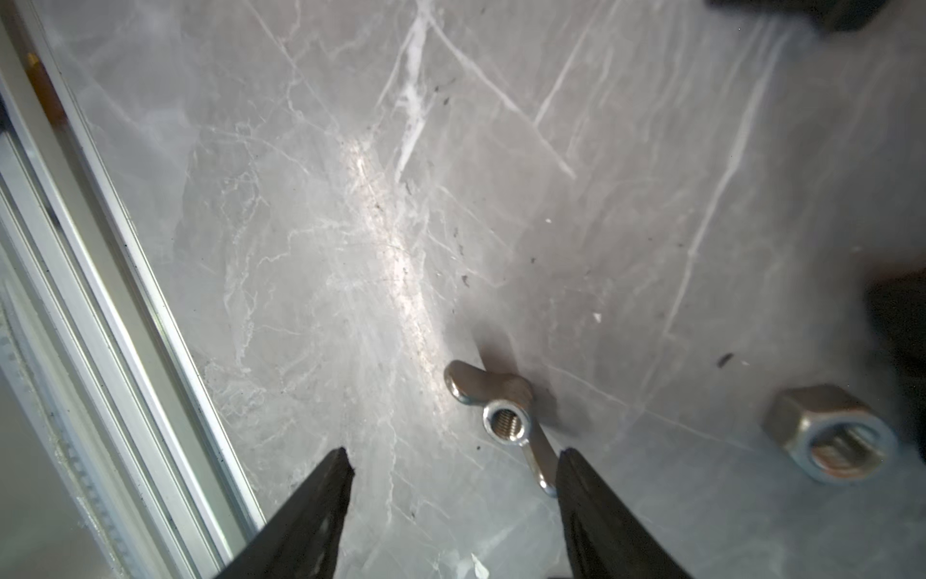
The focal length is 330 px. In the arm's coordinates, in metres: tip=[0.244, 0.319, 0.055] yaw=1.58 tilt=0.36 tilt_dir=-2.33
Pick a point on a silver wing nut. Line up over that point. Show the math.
Silver wing nut: at (493, 401)
Going straight down, the gripper lands at: (476, 390)
Error right in the picture ~ 0.009 m
Error up in the picture ~ 0.007 m (as if seen from straight overhead; perspective puts the point's pixel below the landing spot)
Picture right, in the arm's axes = (cos(yaw), sin(yaw)) = (cos(1.58), sin(1.58)) = (-0.009, 1.000)
Picture up, in the arm's axes = (-sin(yaw), cos(yaw)) = (-1.000, -0.009)
Move = error right * picture right + error up * picture up = 0.009 * (-0.009, 1.000) + 0.007 * (-1.000, -0.009) = (-0.007, 0.009) m
Goal = tip + move = (0.244, 0.319) + (-0.007, 0.009) = (0.237, 0.328) m
Length of the move = sqrt((-0.007)**2 + 0.009**2) = 0.011 m
Lined up before moving (within 0.02 m)? 0.011 < 0.02, so yes
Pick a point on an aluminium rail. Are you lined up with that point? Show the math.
Aluminium rail: at (126, 300)
Going straight down, the gripper lands at: (476, 390)
Error right in the picture ~ -0.210 m
Error up in the picture ~ 0.018 m
Picture right, in the arm's axes = (cos(yaw), sin(yaw)) = (cos(1.58), sin(1.58)) = (-0.009, 1.000)
Picture up, in the arm's axes = (-sin(yaw), cos(yaw)) = (-1.000, -0.009)
Move = error right * picture right + error up * picture up = -0.210 * (-0.009, 1.000) + 0.018 * (-1.000, -0.009) = (-0.016, -0.210) m
Goal = tip + move = (0.244, 0.319) + (-0.016, -0.210) = (0.228, 0.109) m
Length of the move = sqrt((-0.016)**2 + (-0.210)**2) = 0.211 m
Lined up (within 0.02 m)? 0.211 >= 0.02, so no
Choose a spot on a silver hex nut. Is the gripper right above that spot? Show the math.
Silver hex nut: at (832, 435)
Going straight down, the gripper lands at: (476, 390)
Error right in the picture ~ 0.107 m
Error up in the picture ~ 0.009 m (as if seen from straight overhead; perspective puts the point's pixel below the landing spot)
Picture right, in the arm's axes = (cos(yaw), sin(yaw)) = (cos(1.58), sin(1.58)) = (-0.009, 1.000)
Picture up, in the arm's axes = (-sin(yaw), cos(yaw)) = (-1.000, -0.009)
Move = error right * picture right + error up * picture up = 0.107 * (-0.009, 1.000) + 0.009 * (-1.000, -0.009) = (-0.010, 0.107) m
Goal = tip + move = (0.244, 0.319) + (-0.010, 0.107) = (0.234, 0.426) m
Length of the move = sqrt((-0.010)**2 + 0.107**2) = 0.107 m
Lined up (within 0.02 m)? 0.107 >= 0.02, so no
